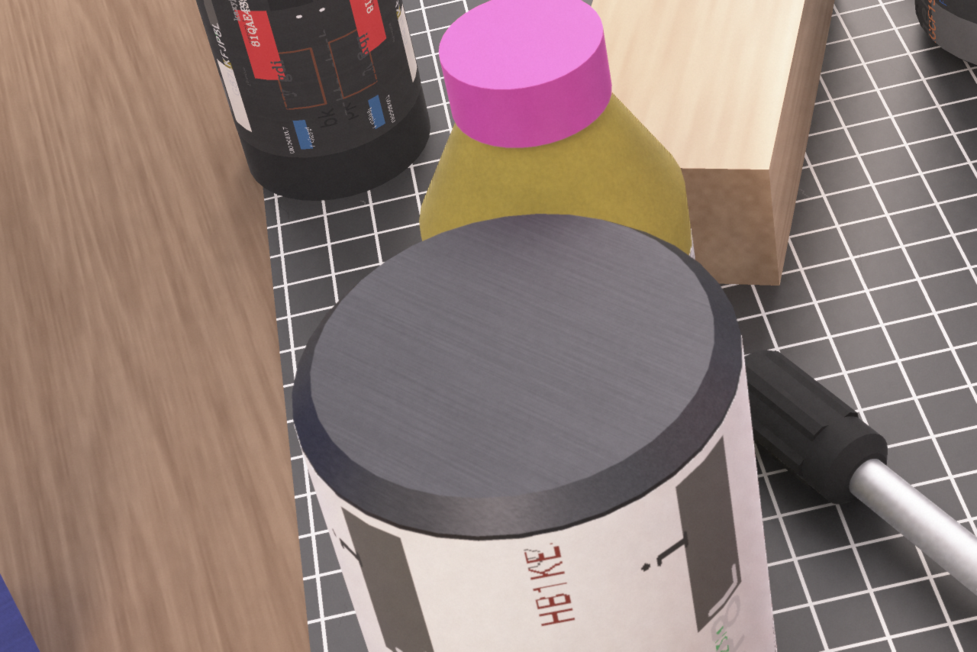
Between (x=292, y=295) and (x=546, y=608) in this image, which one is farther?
(x=292, y=295)

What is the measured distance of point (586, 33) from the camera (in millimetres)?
357

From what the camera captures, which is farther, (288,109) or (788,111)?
(288,109)

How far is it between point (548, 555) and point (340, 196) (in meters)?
0.25

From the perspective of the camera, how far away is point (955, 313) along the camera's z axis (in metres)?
0.47

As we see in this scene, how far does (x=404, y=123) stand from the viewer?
0.54 metres

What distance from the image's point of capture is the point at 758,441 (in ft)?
1.44

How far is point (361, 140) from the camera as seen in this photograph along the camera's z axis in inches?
20.82

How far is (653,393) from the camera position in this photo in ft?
1.01

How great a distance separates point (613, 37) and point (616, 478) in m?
0.23

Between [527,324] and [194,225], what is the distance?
23.6 centimetres

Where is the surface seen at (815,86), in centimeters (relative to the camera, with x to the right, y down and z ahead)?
(8.8, -6.4, 53.5)

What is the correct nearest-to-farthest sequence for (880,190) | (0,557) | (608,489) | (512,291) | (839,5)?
(608,489), (512,291), (0,557), (880,190), (839,5)

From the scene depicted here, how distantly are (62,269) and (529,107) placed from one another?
224 millimetres

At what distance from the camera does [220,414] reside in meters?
0.48

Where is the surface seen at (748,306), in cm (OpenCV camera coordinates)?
(6.3, -0.5, 48.1)

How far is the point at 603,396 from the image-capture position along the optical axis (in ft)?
1.02
